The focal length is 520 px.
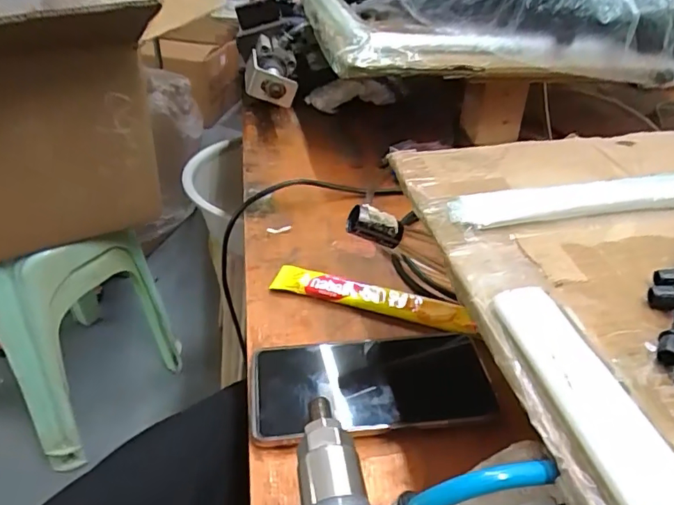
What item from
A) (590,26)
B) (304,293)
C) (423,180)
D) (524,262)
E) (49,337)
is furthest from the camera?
(49,337)

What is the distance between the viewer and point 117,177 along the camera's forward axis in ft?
2.890

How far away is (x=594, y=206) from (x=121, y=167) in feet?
2.548

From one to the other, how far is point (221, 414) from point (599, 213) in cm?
33.3

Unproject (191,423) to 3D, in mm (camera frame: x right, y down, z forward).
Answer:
(-121, 143, 438)

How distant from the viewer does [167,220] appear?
153.9 centimetres

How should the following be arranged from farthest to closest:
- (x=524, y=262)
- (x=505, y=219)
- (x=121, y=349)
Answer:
(x=121, y=349) → (x=505, y=219) → (x=524, y=262)

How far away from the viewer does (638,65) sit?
576 mm

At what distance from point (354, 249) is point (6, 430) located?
103.6 centimetres

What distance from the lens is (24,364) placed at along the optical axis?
0.956m

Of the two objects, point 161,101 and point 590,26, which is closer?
point 590,26

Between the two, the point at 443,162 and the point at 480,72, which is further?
the point at 480,72

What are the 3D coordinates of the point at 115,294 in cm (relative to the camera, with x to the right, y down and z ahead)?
(-61.8, 11.8, 147.5)

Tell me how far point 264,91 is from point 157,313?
70.1 cm

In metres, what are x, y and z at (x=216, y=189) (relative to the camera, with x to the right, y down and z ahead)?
(-0.278, -0.146, 1.212)

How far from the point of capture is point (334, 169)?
0.640 m

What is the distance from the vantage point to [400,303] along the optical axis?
1.389 ft

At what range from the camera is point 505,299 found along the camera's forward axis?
9.01 inches

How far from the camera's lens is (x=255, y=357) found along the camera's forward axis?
378mm

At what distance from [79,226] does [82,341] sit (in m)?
0.663

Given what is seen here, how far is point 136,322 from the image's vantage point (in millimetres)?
1449

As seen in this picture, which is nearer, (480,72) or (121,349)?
(480,72)

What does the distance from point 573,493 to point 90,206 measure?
883mm
